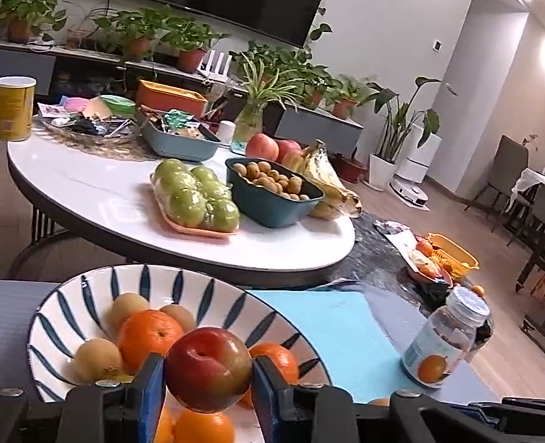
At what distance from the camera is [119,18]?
2.089 m

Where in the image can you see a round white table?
(97,178)

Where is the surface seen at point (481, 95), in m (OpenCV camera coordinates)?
(2.170, -1.311, 4.099)

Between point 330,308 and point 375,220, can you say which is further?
point 375,220

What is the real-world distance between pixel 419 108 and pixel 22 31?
302.1 cm

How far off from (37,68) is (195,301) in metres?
2.066

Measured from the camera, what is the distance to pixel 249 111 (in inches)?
49.37

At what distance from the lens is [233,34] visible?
2524mm

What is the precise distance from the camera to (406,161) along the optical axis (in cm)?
343.5

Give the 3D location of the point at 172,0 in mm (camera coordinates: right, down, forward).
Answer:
(-512, -1249, 2230)

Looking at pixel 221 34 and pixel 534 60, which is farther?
pixel 534 60

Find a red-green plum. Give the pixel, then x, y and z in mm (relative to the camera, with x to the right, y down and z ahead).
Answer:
(208, 368), at (-18, 44, 127)

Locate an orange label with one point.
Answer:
(445, 338)

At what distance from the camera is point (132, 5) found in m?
2.158

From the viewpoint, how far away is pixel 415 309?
498mm

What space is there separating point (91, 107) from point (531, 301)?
2.844 meters

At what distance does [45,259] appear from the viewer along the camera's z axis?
3.777ft

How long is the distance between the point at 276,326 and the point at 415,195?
3.403 metres

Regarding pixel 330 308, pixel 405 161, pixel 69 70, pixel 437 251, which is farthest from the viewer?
pixel 405 161

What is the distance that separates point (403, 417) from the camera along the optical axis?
8.7 centimetres
